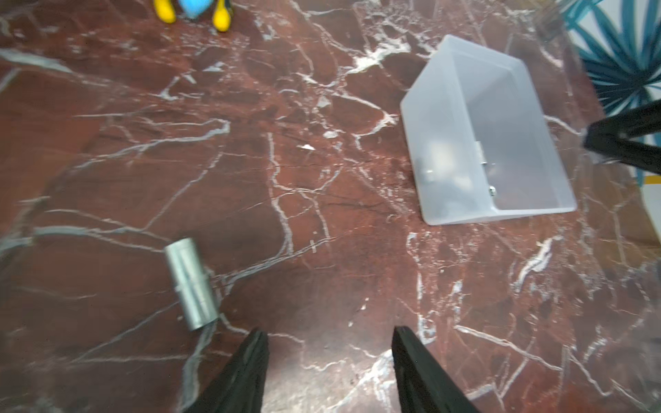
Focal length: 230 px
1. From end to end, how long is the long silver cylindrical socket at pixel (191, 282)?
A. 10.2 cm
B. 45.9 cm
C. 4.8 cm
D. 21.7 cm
C. 4.8 cm
